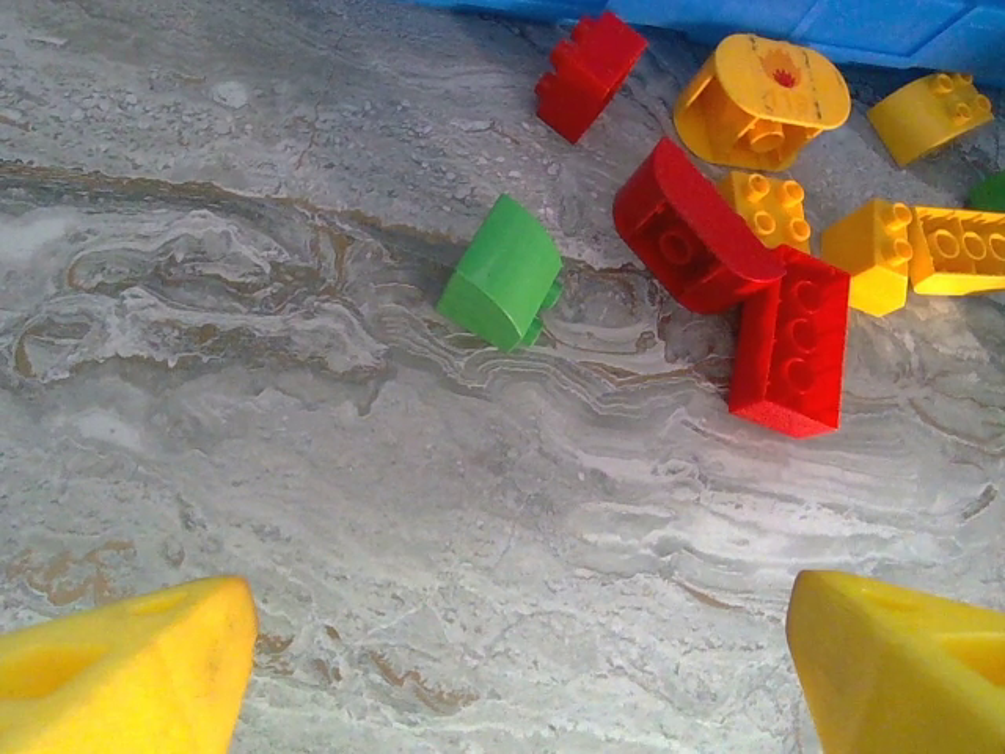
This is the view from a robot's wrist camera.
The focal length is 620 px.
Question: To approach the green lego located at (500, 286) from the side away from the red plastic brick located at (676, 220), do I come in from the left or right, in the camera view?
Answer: Left.

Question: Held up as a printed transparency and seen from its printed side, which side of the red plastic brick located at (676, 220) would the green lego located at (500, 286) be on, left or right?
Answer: Left.

